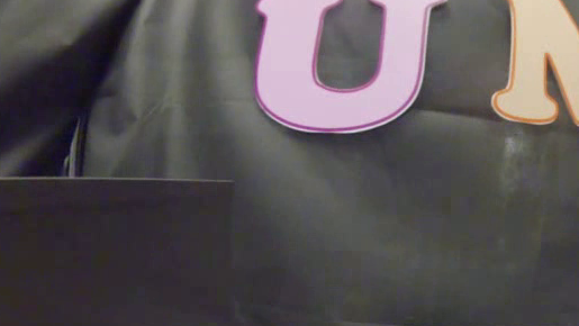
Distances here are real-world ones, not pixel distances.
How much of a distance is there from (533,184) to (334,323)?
1.322 ft

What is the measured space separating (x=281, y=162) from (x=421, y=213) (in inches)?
8.82

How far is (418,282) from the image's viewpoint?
1.631 feet

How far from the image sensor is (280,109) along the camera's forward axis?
56.0cm

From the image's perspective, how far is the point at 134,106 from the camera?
24.40 inches

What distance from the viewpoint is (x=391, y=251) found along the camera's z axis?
510 mm

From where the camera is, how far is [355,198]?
0.526 metres

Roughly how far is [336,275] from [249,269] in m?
0.141

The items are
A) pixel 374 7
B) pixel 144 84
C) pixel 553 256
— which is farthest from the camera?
pixel 144 84

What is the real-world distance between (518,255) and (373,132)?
313 mm

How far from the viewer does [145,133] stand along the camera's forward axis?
0.610 metres

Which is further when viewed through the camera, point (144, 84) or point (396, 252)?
point (144, 84)

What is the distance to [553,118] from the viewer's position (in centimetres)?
46.3

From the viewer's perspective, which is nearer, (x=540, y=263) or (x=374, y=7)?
(x=540, y=263)

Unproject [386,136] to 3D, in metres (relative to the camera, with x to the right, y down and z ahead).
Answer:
(0.136, -0.045, 0.521)

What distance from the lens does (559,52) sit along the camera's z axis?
1.543 feet

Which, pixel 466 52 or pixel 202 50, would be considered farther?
pixel 202 50

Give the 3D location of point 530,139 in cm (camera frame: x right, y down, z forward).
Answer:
(35.2, -5.6, 47.1)

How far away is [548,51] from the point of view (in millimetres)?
475

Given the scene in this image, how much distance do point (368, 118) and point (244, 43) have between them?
10.32 inches

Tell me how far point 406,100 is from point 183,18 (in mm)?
452

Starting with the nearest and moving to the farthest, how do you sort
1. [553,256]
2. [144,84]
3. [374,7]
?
[553,256] < [374,7] < [144,84]

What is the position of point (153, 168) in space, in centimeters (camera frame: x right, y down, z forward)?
(-23.5, -0.2, 60.1)
